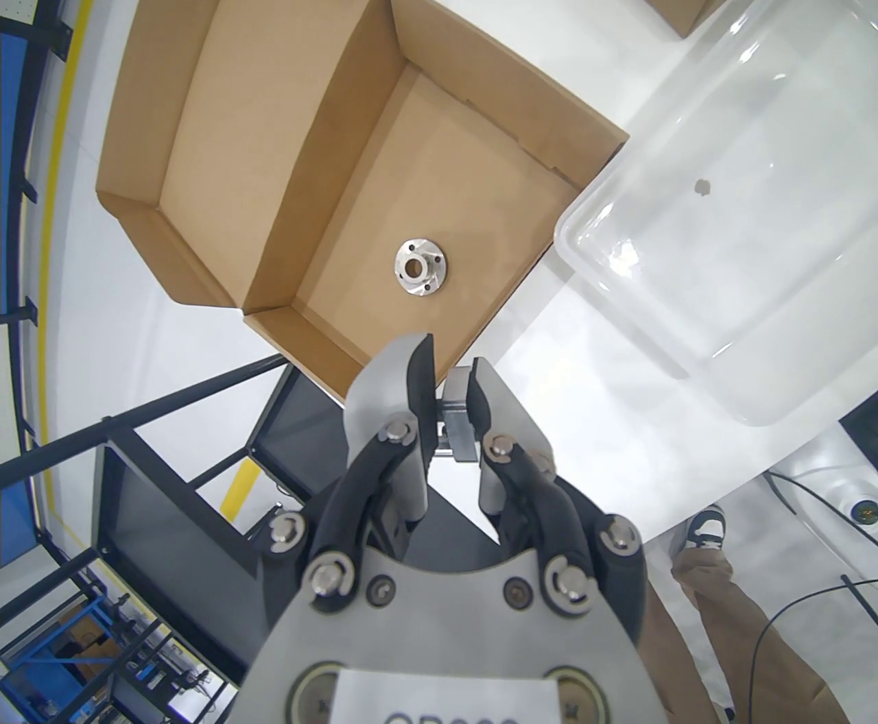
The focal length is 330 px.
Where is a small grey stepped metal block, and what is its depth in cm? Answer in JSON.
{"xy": [457, 416], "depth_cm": 12.2}
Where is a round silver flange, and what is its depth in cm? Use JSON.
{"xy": [420, 267], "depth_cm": 33.5}
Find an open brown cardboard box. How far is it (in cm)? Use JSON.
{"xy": [273, 173], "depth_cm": 29.4}
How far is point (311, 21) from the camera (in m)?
0.24
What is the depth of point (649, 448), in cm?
32.4
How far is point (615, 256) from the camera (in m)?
0.28
